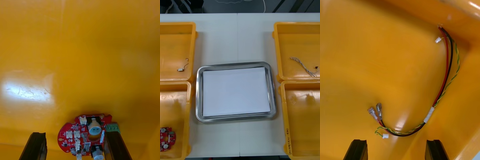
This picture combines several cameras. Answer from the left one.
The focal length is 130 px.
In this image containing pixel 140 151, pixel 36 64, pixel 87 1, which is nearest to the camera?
pixel 87 1

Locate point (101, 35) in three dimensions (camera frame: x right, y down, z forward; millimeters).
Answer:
(21, -45, 132)

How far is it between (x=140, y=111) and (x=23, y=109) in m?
0.160

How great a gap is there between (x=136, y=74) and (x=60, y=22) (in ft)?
0.333

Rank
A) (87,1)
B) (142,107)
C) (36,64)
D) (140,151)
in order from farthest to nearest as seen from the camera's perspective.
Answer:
(140,151)
(142,107)
(36,64)
(87,1)

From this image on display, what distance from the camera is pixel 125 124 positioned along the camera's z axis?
192 mm

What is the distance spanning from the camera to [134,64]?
0.480ft

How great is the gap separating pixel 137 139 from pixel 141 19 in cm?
17.4

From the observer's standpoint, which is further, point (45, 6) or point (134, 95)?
point (134, 95)

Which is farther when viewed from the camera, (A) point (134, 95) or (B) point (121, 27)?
(A) point (134, 95)

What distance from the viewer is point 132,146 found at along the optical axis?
21.4 centimetres

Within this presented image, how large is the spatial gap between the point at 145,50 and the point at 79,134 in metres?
0.133

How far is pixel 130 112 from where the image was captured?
0.180 metres

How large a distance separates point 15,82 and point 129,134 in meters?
0.178

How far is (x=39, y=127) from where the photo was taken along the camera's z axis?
20.0 cm

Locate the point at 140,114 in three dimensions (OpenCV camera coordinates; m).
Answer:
(0.082, 0.047, 0.182)

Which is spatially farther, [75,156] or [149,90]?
[75,156]

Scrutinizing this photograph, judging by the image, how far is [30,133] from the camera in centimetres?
20.8

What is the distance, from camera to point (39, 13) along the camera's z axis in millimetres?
123

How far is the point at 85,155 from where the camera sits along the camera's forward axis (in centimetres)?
21.2

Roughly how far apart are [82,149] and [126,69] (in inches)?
5.37

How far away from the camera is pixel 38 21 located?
12.6cm

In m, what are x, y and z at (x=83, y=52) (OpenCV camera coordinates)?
(0.004, -0.030, 0.141)
